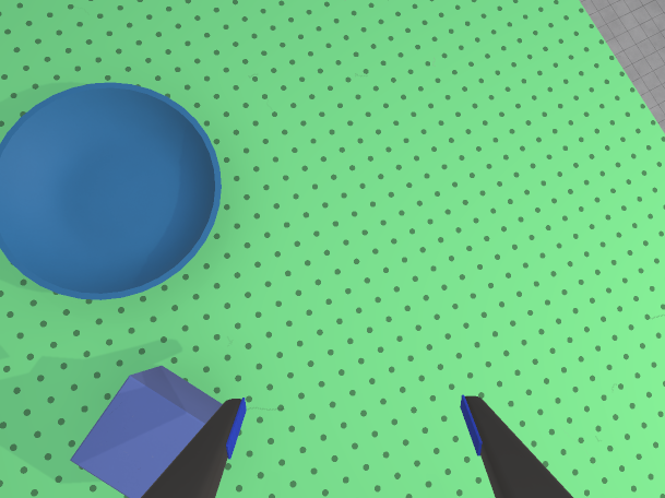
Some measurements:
Operator: Okay so which is closer to the fingers, the bowl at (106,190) or the block?
Robot: the block
Operator: The spot at (190,176): left or right of the hand?
Robot: left
Operator: What move in the plane perpendicular to the gripper's axis makes the tool tip face the spot at (328,62) head-on?
Robot: 1.3 cm left, 10.8 cm up
Operator: For alignment with the spot at (234,33), how should the TCP move sideways and vertically in the tool frame?
Robot: 6.7 cm left, 12.3 cm up
Operator: If we only count the gripper's forward direction, how far is the spot at (190,176) from the fingertips?
Robot: 11.4 cm
